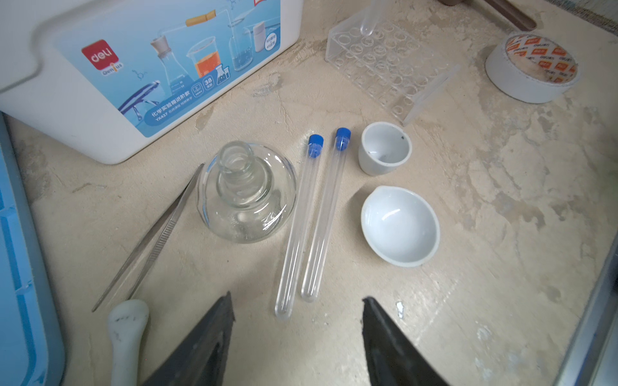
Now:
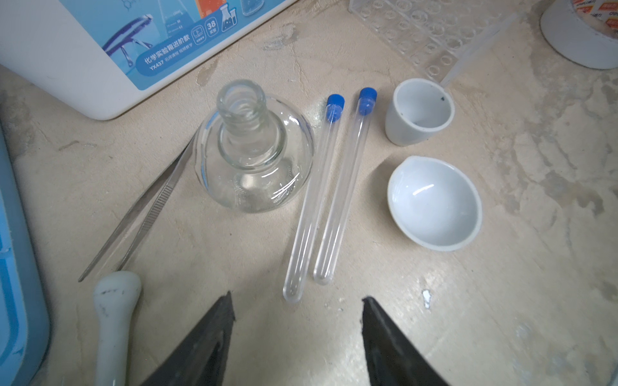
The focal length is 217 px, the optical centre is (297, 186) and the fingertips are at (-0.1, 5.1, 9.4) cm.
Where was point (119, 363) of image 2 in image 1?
[130, 384]
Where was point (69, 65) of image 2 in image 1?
[89, 124]
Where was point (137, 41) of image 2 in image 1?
[146, 100]
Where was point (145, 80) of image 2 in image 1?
[151, 129]
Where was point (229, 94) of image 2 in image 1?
[226, 151]
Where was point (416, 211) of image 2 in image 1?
[385, 233]
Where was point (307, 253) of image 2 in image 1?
[295, 274]
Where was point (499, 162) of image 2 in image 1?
[456, 186]
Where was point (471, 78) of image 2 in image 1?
[430, 115]
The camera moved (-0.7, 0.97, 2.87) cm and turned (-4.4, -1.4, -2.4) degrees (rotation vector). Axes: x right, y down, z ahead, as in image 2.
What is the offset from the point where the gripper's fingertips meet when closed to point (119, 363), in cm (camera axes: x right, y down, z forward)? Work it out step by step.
In image 1: (130, 384)
Lens distortion: small
Corrected for the turn = (130, 384) rotated by (4.4, 1.4, 2.4) degrees = (141, 346)
Disparity in x = 141 − 119 = 22 px
Pixels from centre = 141 − 297 = -156 px
Depth = (focal length × move right − pixels from centre × move ahead) / disparity = (217 × (-0.7) − (-156) × 2.87) / 22 = (-151.9 − (-447.72)) / 22 = 295.82 / 22 = 13.4 cm
Right of the camera ≈ -10.9 cm
Down from the camera ≈ 10.3 cm
From the fingertips = (right, down, depth) − fingertips = (-10.9, 10.3, 13.4) − (-0.1, 5.1, 9.4) = (-10.8, 5.2, 4.0) cm
Between the fingers? no
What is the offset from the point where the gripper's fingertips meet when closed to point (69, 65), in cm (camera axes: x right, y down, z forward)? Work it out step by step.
In image 1: (89, 124)
Lens distortion: small
Corrected for the turn = (89, 124) rotated by (4.4, 1.4, 2.4) degrees = (97, 99)
Disparity in y = 99 − 65 = 34 px
Pixels from centre = 99 − 186 = -87 px
Depth = (focal length × move down − pixels from centre × move ahead) / disparity = (217 × 0.97 − (-87) × 2.87) / 34 = (210.49 − (-249.69)) / 34 = 460.18 / 34 = 13.5 cm
Right of the camera ≈ -14.3 cm
Down from the camera ≈ -7.1 cm
From the fingertips = (right, down, depth) − fingertips = (-14.3, -7.1, 13.5) − (-0.1, 5.1, 9.4) = (-14.2, -12.2, 4.1) cm
Between the fingers? no
